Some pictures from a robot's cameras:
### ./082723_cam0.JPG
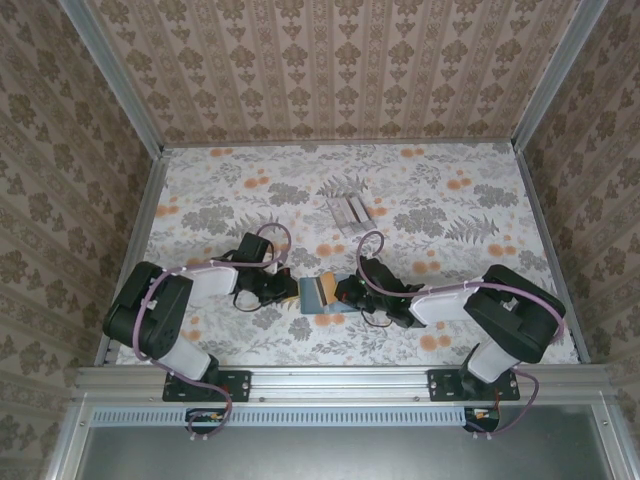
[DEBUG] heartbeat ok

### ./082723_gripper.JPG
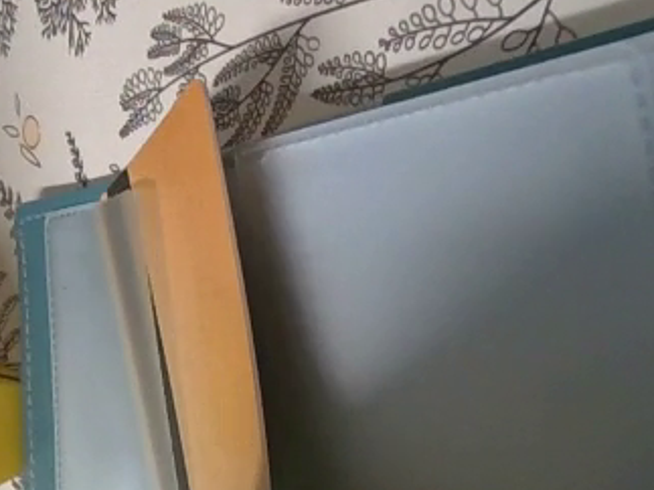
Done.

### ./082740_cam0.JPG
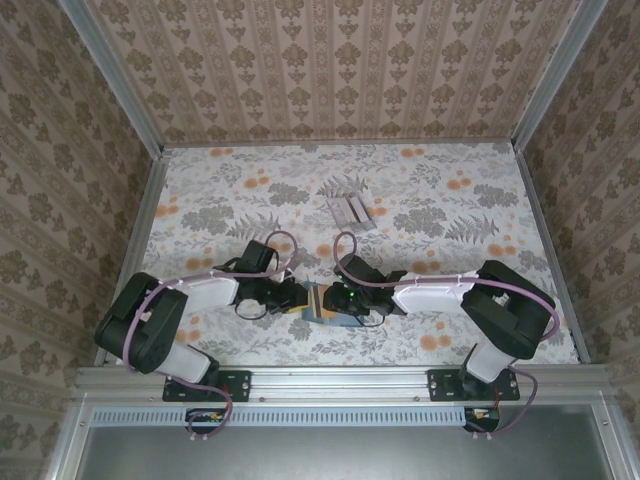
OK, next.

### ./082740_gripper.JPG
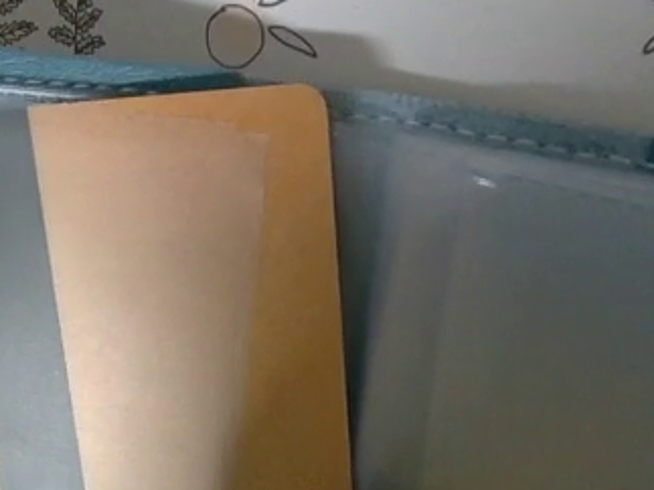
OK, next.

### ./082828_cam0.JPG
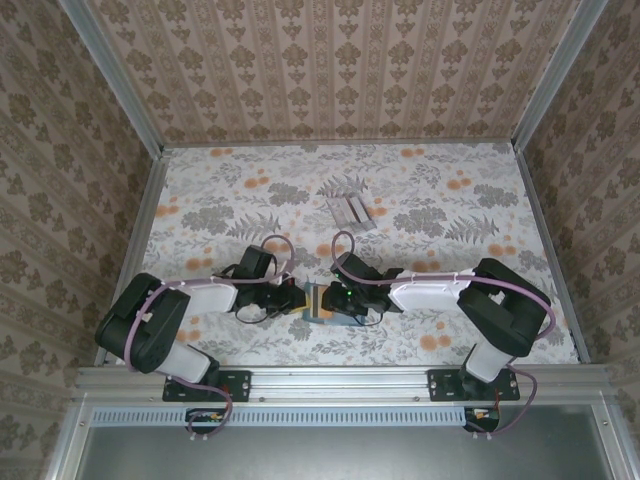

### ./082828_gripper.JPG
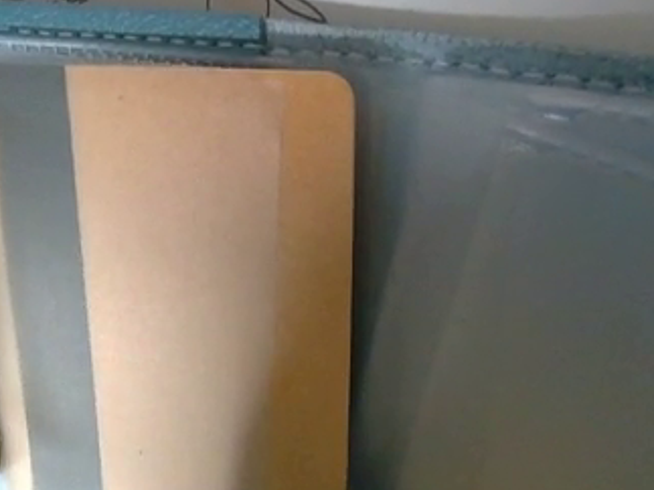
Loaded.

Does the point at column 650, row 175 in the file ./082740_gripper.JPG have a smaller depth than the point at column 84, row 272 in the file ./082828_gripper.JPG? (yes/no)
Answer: Yes
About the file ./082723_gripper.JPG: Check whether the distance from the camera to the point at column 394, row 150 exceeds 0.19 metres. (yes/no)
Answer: No
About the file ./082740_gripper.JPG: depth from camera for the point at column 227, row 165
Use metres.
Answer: About 0.086 metres
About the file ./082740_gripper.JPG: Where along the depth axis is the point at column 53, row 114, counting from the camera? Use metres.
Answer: About 0.091 metres
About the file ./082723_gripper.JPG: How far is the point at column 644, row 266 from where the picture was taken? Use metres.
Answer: About 0.078 metres
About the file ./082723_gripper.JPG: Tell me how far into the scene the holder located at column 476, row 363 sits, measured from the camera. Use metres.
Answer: About 0.091 metres
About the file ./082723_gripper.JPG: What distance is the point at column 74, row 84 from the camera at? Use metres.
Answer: About 0.154 metres
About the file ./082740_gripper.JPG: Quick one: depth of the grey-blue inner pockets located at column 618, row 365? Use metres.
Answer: About 0.077 metres
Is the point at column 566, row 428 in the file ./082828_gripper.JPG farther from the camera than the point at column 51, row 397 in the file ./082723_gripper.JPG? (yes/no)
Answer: No
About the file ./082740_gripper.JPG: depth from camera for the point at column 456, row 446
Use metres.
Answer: About 0.086 metres
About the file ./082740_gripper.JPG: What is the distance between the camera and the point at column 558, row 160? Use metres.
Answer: About 0.077 metres
